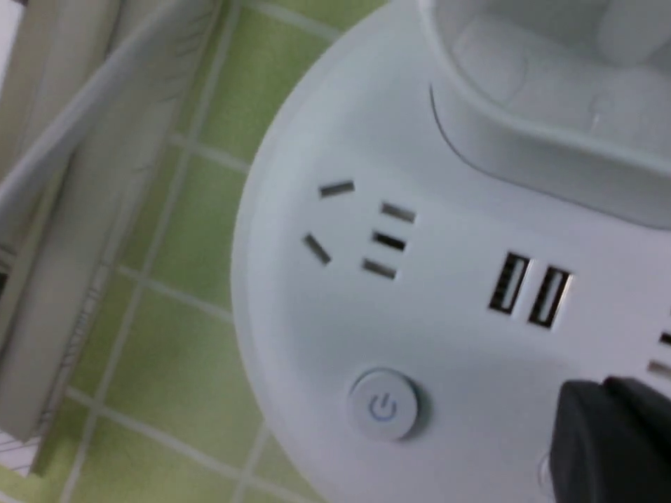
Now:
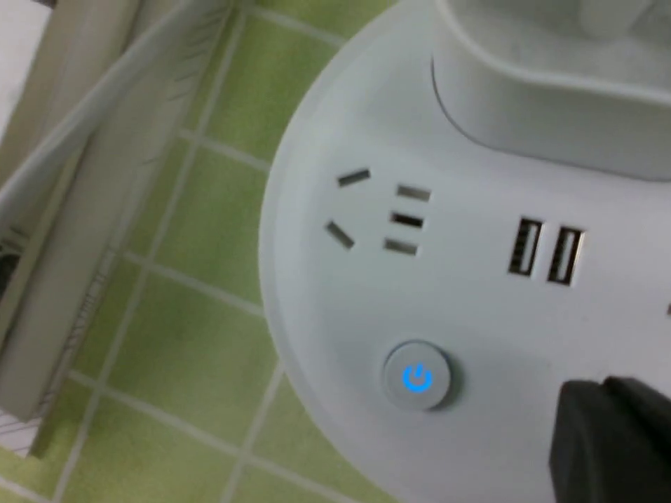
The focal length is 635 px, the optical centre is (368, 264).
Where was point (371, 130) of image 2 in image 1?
[362, 138]
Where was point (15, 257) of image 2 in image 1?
[3, 275]
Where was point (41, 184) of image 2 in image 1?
[20, 202]
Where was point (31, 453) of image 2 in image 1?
[32, 471]
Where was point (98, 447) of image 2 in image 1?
[98, 466]
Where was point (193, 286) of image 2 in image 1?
[189, 301]
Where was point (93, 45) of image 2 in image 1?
[71, 53]
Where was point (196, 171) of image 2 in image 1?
[190, 180]
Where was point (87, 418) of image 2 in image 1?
[86, 437]
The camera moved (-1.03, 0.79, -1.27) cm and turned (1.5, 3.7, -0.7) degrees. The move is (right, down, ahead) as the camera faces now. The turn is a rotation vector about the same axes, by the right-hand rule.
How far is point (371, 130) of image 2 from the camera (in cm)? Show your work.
Same point in image 1: (362, 138)
Lens distortion: small
Without the rotation = (362, 138) rotated by (-1.5, -3.7, 0.7) degrees = (322, 155)
Disparity in x = 322 - 371 = -49 px
Pixels from centre = 322 - 368 = -46 px
Depth = (focal length * move right - pixels from centre * move ahead) / disparity = (635 * (-1.03) - (-46) * (-1.27)) / (-49) = (-654.05 - 58.42) / (-49) = -712.47 / (-49) = 14.5 cm
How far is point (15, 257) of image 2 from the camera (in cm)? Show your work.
Same point in image 1: (3, 275)
Lens distortion: small
Without the rotation = (3, 275) rotated by (-1.5, -3.7, 0.7) degrees = (-54, 288)
Disparity in x = -54 - 15 = -69 px
Pixels from centre = -54 - 368 = -422 px
Depth = (focal length * move right - pixels from centre * move ahead) / disparity = (635 * (-1.03) - (-422) * (-1.27)) / (-69) = (-654.05 - 535.94) / (-69) = -1189.99 / (-69) = 17.2 cm
